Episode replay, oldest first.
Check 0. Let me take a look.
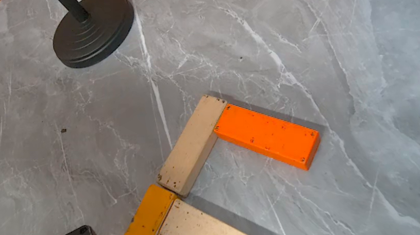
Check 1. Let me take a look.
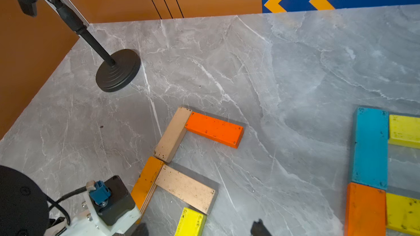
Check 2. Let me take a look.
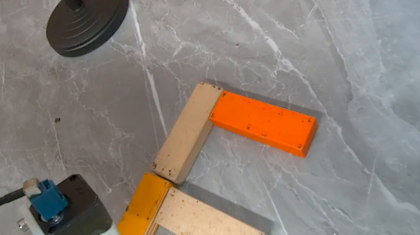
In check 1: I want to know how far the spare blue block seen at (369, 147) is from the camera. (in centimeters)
21.3cm or so.
